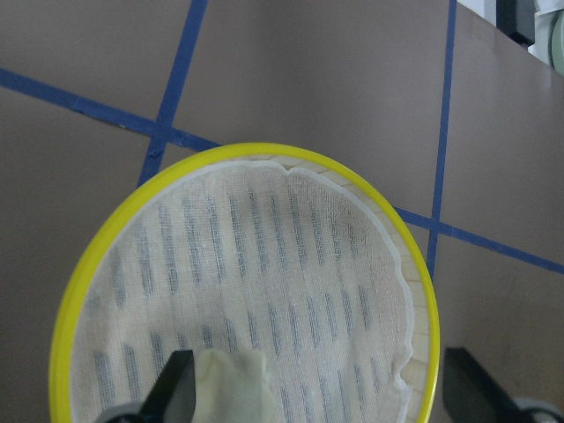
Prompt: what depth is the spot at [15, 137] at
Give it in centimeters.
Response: Approximately 21.9 cm

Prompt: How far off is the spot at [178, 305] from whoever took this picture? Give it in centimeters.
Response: Approximately 22.5 cm

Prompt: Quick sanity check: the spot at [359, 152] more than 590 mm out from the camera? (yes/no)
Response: No

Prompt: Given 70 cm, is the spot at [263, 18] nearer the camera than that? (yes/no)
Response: Yes

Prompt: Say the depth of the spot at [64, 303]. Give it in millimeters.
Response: Approximately 172 mm

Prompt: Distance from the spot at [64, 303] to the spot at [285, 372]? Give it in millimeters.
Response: Approximately 137 mm

